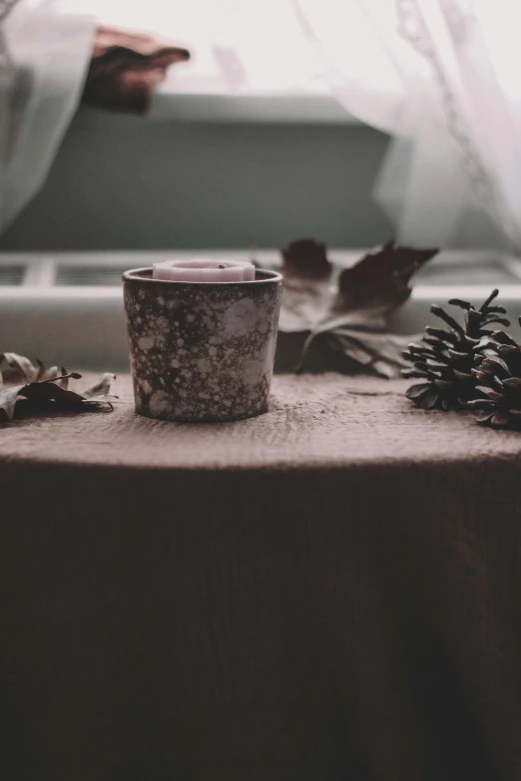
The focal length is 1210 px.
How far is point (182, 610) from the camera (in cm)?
56.8
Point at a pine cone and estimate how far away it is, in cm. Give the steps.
Location: (451, 356)
Endpoints: (421, 407), (493, 290)
Span in pixels = √((493 − 421)² + (407 − 290)²) = 137 px
True span ≈ 7.6 cm
Depth = focal length × true span / span in pixels = 1210 × 7.6 / 137 = 67.1 cm
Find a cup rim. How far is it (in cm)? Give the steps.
Location: (148, 280)
Endpoints: (122, 278), (281, 280)
Span in pixels = √((281 − 122)² + (280 − 278)²) = 159 px
True span ≈ 8.5 cm
Depth = focal length × true span / span in pixels = 1210 × 8.5 / 159 = 64.7 cm
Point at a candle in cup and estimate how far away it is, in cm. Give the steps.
Location: (205, 271)
Endpoints: (154, 270), (255, 271)
Span in pixels = √((255 − 154)² + (271 − 270)²) = 101 px
True span ≈ 5.2 cm
Depth = focal length × true span / span in pixels = 1210 × 5.2 / 101 = 62.3 cm
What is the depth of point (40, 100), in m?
0.811
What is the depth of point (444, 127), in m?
0.833
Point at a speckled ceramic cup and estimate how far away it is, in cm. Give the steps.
Location: (201, 346)
Endpoints: (129, 338), (274, 350)
Span in pixels = √((274 − 129)² + (350 − 338)²) = 145 px
True span ≈ 7.6 cm
Depth = focal length × true span / span in pixels = 1210 × 7.6 / 145 = 63.4 cm
